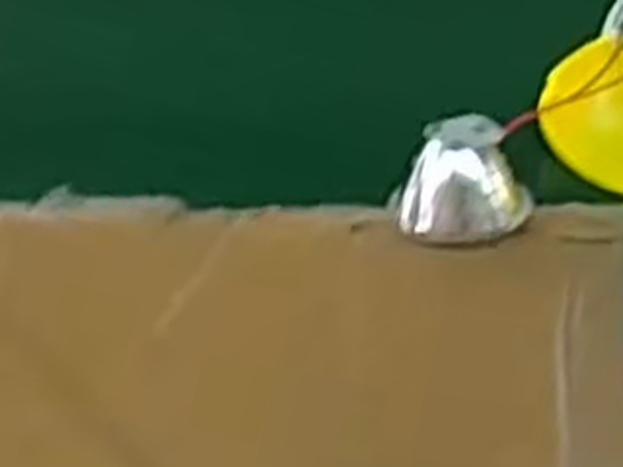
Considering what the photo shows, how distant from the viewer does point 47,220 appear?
44.8cm

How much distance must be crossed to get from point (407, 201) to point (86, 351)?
0.102m

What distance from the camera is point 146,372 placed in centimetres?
41.8

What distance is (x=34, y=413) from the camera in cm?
41.5

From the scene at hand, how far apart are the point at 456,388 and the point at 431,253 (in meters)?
0.042

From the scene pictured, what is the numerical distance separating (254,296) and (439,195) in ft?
0.199

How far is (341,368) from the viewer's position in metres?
0.413

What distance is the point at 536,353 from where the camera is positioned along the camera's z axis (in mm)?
409

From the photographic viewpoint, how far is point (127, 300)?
1.411 feet

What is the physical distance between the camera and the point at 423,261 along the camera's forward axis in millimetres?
425

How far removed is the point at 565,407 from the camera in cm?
40.0

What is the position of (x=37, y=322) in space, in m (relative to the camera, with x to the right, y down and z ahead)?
(-0.078, 0.026, 0.430)

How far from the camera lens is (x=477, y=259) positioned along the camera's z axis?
1.388 feet

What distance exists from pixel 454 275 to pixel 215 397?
0.251ft

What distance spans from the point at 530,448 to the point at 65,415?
129 millimetres

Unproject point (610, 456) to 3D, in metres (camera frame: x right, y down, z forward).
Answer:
(0.081, 0.060, 0.393)

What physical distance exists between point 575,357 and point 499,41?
0.478 feet

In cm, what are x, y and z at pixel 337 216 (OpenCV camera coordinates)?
(0.8, -0.5, 43.6)
